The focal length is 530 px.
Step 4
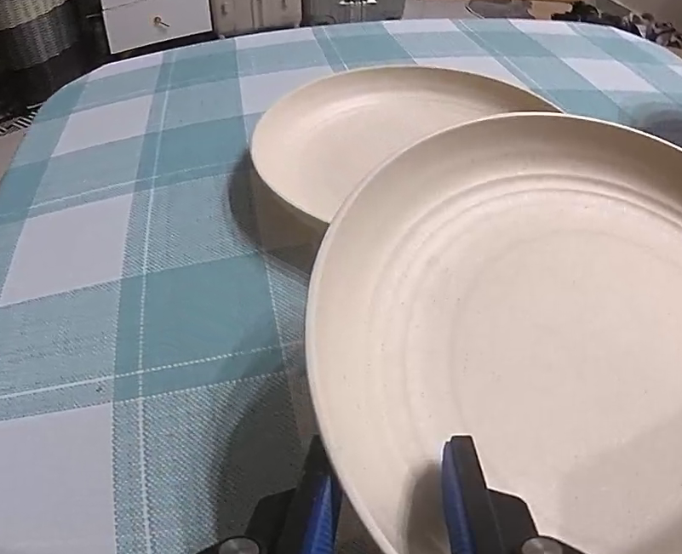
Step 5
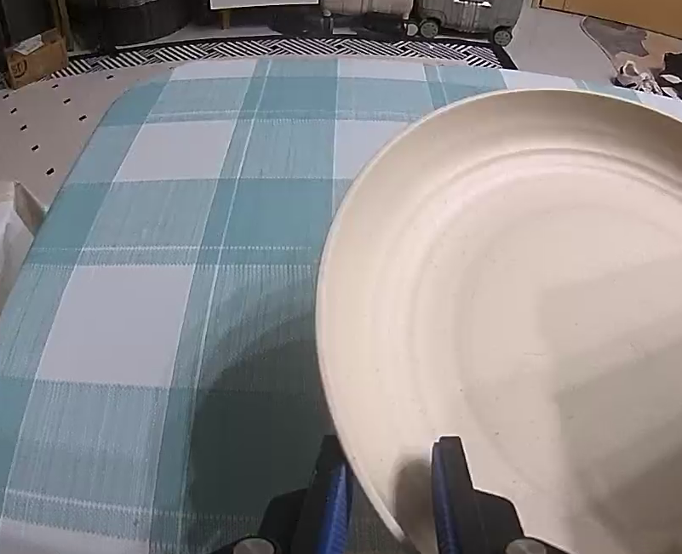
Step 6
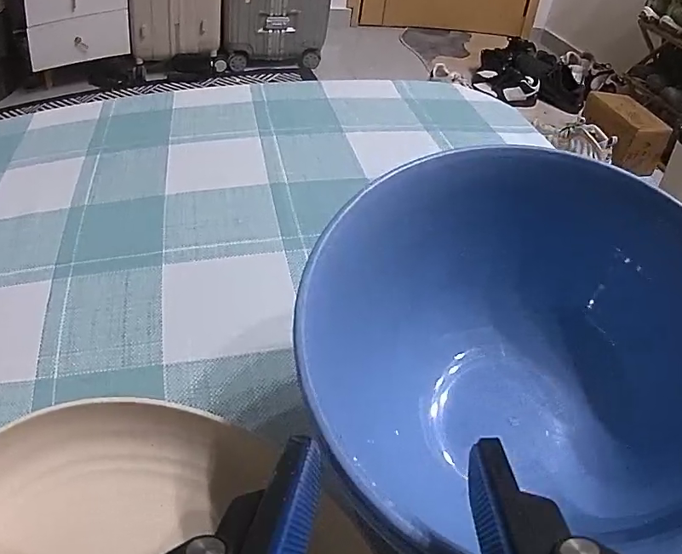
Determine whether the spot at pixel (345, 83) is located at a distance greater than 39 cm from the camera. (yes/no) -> Yes.
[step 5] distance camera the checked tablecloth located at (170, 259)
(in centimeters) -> It's 32.5 cm away.
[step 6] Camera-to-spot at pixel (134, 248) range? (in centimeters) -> 36.8 cm from the camera.
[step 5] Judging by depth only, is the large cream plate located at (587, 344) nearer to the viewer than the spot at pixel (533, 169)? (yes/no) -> Yes.
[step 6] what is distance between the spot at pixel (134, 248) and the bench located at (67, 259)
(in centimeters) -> It's about 5.3 cm.
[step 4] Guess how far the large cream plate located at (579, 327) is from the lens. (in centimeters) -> The camera is 16.6 cm from the large cream plate located at (579, 327).
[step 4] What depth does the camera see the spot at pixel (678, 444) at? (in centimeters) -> I'd estimate 13.9 cm.
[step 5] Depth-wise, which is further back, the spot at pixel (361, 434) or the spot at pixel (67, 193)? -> Looks like the spot at pixel (67, 193).
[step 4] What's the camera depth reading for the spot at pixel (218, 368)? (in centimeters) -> About 24.0 cm.
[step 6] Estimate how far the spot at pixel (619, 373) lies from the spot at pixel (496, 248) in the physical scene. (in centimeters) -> The distance is about 7.9 cm.
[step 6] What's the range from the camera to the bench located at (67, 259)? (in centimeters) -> 35.3 cm, roughly.
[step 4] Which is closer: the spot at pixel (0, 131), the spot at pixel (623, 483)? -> Pretty sure it's the spot at pixel (623, 483).
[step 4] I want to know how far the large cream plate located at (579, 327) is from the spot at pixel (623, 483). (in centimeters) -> Just about 5.7 cm.
